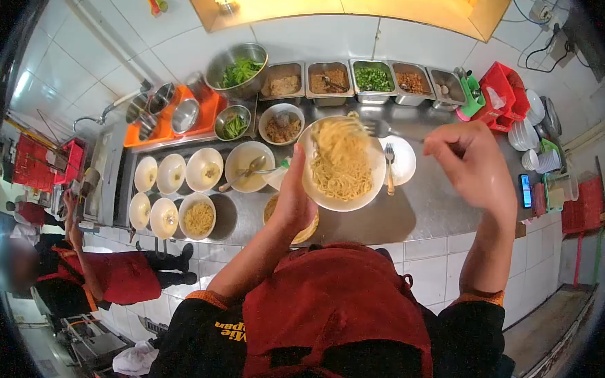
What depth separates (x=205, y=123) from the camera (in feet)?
2.157

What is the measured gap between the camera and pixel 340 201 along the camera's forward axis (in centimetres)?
34.0

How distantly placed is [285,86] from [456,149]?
0.713 m

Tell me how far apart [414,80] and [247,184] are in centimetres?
74.2

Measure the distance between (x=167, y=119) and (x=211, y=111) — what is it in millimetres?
197

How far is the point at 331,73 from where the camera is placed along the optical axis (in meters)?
0.693

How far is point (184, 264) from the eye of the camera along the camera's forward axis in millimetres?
1473

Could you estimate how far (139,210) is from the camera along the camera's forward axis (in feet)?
2.306

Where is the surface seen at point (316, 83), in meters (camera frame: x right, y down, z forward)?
(0.050, -0.390, 0.709)

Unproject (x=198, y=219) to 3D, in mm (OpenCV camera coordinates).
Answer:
(-348, 103, 646)

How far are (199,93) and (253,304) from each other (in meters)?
0.681

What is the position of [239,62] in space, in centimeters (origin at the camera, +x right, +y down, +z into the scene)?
(-22.5, -44.7, 62.5)

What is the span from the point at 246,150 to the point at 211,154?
13.2 cm

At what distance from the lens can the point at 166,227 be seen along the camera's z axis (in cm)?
68.3

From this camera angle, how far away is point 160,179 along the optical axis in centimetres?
70.7

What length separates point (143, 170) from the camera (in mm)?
731

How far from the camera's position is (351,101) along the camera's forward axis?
75.2cm

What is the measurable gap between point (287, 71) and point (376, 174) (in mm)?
606
